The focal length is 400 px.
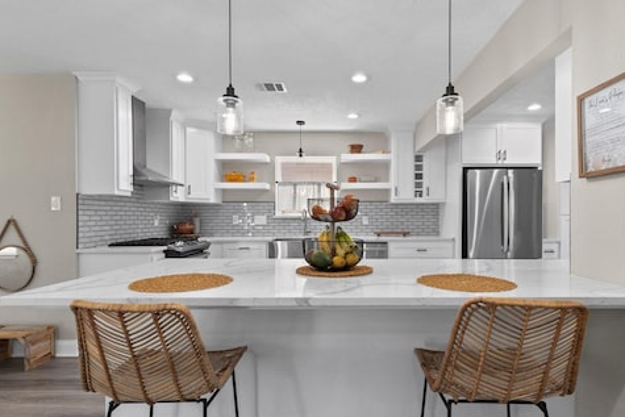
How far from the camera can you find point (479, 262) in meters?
2.24

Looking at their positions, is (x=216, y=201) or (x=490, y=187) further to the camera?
(x=216, y=201)

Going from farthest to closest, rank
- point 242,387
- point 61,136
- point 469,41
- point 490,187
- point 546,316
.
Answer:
point 490,187 → point 61,136 → point 469,41 → point 242,387 → point 546,316

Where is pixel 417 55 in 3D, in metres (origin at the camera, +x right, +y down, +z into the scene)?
(0.78, -1.12, 2.96)

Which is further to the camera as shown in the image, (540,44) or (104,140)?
(104,140)

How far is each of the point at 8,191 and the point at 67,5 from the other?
6.40 ft

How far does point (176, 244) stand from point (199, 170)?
1.34 metres

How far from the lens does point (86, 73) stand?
357cm

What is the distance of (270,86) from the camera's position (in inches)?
146

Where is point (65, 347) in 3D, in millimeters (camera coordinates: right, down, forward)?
(-2091, 1190, 3542)

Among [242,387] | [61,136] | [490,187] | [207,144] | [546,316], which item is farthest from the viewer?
[207,144]

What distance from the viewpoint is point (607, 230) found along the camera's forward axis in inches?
59.6

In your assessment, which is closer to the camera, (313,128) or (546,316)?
(546,316)

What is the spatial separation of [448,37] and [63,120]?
3.20m

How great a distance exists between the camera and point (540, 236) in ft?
14.2

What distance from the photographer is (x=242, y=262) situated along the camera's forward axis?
2345 mm

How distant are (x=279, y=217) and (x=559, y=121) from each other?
3.99 metres

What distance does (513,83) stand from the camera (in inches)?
98.4

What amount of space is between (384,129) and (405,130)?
310 mm

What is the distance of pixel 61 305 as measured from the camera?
1415 millimetres

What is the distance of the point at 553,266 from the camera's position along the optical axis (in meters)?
2.05

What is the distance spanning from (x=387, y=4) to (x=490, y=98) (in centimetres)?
105

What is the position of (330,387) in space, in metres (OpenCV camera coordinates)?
(0.09, 0.80, 1.77)
